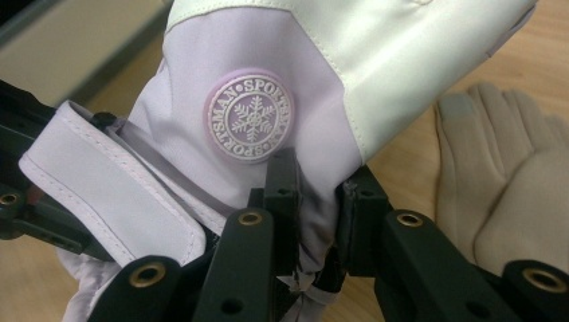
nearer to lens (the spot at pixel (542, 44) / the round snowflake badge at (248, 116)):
the round snowflake badge at (248, 116)
